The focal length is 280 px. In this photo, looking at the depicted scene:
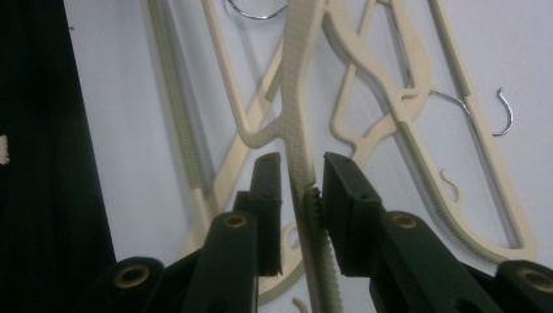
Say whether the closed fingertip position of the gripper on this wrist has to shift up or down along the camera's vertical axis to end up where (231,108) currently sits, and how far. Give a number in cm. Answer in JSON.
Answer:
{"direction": "up", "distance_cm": 3.9}

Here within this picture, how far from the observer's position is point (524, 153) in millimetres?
237

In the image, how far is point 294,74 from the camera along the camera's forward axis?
0.316 ft

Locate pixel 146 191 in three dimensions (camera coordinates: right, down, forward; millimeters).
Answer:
(-76, 21, 167)

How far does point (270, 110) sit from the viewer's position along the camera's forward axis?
19.9cm

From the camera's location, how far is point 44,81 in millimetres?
177

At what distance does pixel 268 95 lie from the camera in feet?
0.656

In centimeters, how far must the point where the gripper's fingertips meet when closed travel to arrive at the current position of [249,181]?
7.2

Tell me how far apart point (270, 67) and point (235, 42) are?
0.110 ft

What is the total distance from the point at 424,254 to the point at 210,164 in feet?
0.470

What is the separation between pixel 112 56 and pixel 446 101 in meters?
0.258

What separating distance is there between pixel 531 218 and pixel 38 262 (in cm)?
33.0

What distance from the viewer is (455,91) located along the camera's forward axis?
242 mm

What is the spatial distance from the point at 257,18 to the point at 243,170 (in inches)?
4.89

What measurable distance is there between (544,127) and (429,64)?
0.119 m

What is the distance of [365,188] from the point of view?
75mm

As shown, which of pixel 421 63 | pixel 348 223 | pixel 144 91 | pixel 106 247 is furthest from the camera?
pixel 421 63

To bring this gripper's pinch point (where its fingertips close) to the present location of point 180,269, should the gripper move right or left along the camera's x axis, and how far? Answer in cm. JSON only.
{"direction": "left", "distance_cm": 2.9}

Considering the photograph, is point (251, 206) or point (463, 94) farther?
point (463, 94)

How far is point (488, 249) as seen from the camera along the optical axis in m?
0.191

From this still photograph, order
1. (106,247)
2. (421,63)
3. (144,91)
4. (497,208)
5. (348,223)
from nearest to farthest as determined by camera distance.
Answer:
(348,223) < (106,247) < (144,91) < (497,208) < (421,63)

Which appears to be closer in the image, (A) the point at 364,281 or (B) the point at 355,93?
(A) the point at 364,281

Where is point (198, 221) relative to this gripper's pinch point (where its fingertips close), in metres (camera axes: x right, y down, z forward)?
(-0.054, 0.032, 0.055)

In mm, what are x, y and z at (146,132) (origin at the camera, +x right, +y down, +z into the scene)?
(-82, -15, 178)

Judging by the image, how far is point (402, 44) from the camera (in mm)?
245

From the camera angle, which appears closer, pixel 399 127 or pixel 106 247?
pixel 106 247

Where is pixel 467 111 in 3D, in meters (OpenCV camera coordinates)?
(0.162, -0.038, 0.238)
